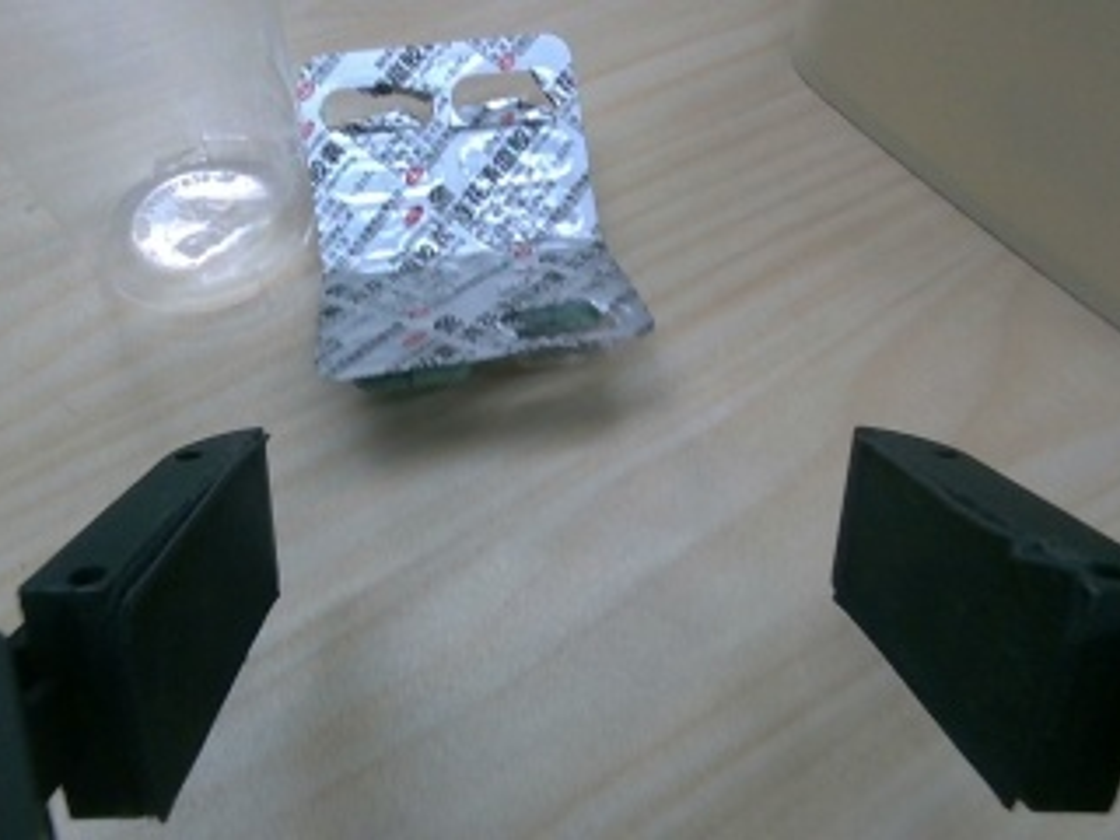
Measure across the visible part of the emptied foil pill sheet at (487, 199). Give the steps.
Actual span ~ 5.6 cm
Endpoints: (317, 221), (588, 187)
Span in the image = sqrt((588 - 317)**2 + (221 - 187)**2) = 273 px
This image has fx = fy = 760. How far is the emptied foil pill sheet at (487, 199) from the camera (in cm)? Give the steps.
Depth = focal length * actual span / span in the image = 760 * 5.6 / 273 = 15.6 cm
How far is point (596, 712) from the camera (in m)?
0.11
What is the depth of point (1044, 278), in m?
0.16
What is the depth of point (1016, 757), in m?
0.07
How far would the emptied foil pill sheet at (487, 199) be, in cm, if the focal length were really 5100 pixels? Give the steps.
Depth = focal length * actual span / span in the image = 5100 * 5.6 / 273 = 104.6 cm
